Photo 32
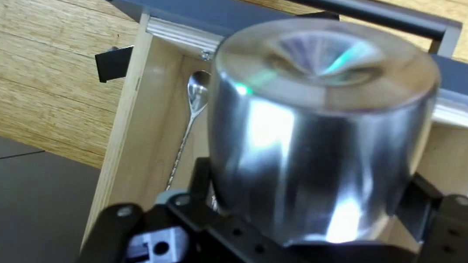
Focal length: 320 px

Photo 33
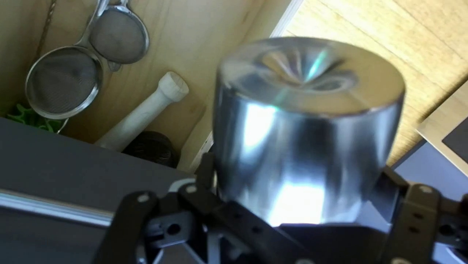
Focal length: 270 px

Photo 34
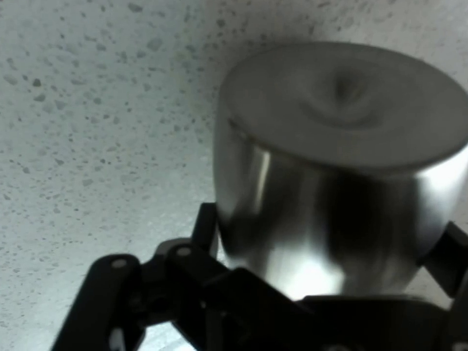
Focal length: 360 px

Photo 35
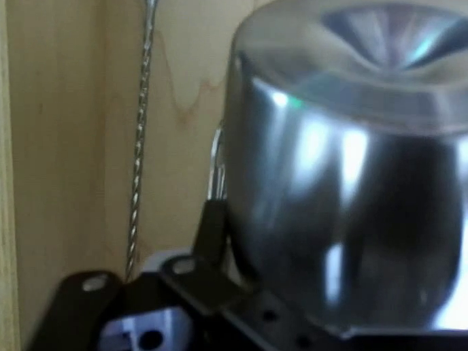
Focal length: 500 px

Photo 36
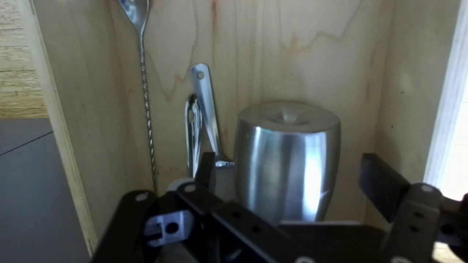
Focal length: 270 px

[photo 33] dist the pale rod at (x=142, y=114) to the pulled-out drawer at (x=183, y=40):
11.6 centimetres
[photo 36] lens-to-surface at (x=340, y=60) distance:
23.3 centimetres
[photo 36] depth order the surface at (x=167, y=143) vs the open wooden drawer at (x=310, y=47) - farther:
The surface at (x=167, y=143)
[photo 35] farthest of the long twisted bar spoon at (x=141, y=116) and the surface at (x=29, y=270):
The long twisted bar spoon at (x=141, y=116)
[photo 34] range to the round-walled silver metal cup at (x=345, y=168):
9.3 centimetres
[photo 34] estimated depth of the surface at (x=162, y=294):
11.4 centimetres
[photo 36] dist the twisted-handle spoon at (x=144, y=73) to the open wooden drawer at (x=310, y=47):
15.6 centimetres
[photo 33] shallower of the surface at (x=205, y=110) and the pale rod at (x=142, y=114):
The pale rod at (x=142, y=114)
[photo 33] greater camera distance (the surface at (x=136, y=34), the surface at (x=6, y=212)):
The surface at (x=136, y=34)
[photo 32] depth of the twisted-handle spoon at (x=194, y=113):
31.4 centimetres
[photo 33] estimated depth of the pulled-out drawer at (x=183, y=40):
37.0 centimetres
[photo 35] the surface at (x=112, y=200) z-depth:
28.9 centimetres
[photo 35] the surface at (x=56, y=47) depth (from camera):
22.1 centimetres
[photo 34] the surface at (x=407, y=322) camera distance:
8.6 centimetres
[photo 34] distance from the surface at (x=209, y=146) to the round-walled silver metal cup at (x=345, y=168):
9.1 centimetres
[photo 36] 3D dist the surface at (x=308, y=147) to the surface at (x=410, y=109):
7.5 centimetres
